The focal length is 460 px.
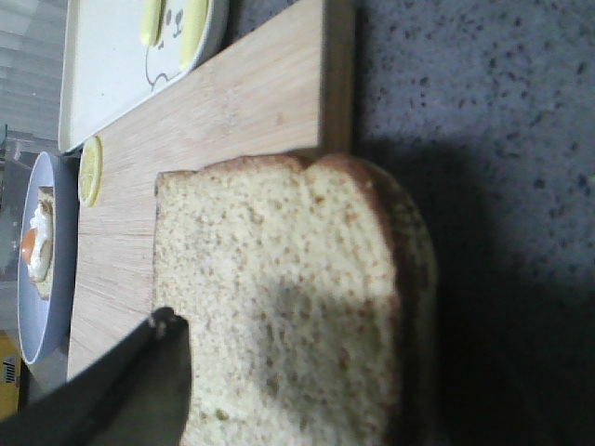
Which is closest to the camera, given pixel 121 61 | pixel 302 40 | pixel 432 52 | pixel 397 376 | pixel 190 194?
pixel 397 376

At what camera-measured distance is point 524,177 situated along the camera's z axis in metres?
0.12

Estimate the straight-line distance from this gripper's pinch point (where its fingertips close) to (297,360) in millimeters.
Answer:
14

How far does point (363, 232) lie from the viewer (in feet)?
0.37

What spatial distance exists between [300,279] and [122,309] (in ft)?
0.68

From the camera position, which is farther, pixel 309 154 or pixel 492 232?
pixel 309 154

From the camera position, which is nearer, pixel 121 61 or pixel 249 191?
pixel 249 191

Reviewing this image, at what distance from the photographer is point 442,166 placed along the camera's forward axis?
0.447 ft

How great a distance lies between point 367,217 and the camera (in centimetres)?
11.2

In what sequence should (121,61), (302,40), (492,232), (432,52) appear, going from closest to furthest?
1. (492,232)
2. (432,52)
3. (302,40)
4. (121,61)

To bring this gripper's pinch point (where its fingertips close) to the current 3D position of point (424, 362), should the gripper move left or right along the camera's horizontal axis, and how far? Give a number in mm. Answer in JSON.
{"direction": "right", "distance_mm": 26}

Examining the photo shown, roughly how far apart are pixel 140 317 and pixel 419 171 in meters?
0.20

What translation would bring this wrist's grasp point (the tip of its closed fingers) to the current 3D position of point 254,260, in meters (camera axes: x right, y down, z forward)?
(-0.016, -0.016, 0.031)

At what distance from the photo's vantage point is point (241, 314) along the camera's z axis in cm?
15.1

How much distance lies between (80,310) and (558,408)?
0.38 m

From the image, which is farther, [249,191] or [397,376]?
[249,191]

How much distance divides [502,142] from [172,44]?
0.802ft

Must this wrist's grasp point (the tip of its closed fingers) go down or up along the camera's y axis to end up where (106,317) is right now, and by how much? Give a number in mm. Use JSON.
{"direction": "down", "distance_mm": 41}

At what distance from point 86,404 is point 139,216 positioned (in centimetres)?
22.5

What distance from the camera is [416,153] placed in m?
0.14

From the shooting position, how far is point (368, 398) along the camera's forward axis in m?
0.11

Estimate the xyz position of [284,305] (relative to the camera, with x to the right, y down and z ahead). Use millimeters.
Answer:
(-3, 27, 134)

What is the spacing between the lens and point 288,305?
13.2 centimetres

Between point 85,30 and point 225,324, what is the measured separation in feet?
1.52

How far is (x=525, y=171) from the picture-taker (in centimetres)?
11.7

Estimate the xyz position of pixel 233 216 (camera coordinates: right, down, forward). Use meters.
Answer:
(-0.021, 0.002, 0.159)

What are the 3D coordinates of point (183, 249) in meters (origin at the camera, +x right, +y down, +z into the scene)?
(-0.046, 0.016, 0.191)
